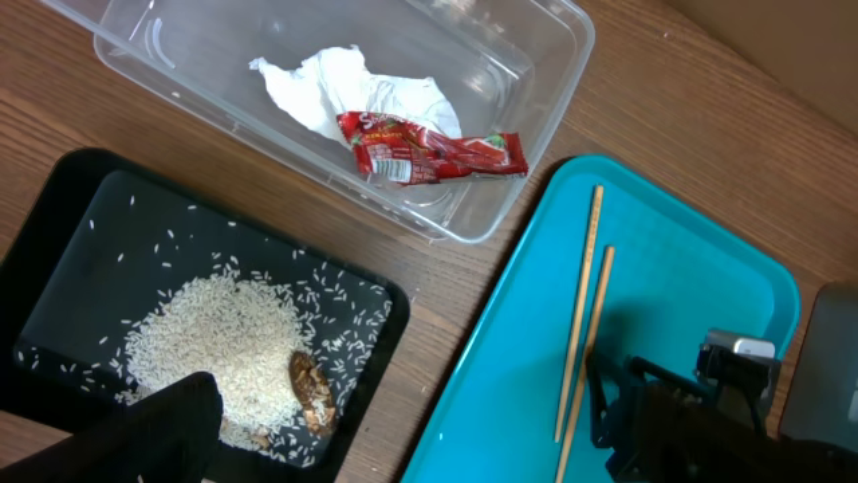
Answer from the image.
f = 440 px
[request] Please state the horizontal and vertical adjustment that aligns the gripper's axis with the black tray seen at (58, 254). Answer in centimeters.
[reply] 28.0 centimeters left, 7.8 centimeters down
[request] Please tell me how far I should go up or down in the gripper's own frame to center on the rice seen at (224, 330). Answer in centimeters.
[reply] 14.3 centimeters down
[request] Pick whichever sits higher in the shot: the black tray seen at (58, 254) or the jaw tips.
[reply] the black tray seen at (58, 254)
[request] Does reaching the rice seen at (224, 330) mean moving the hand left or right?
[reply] left
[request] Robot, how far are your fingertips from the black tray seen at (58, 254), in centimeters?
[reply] about 36.2 centimeters
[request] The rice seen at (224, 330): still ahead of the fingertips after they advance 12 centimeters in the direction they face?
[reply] yes
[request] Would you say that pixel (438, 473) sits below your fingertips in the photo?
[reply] yes
